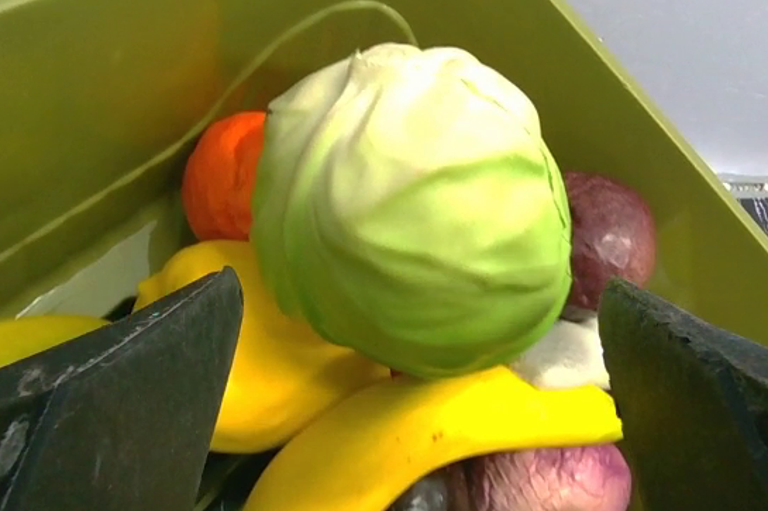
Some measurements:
The olive-green tub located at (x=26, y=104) is how far from the camera? Tell me briefly. 13.8 centimeters.
How far do the fingertips need to slide left or right to match up with the olive-green tub? Tell me briefly. Around 8.9 centimeters left.
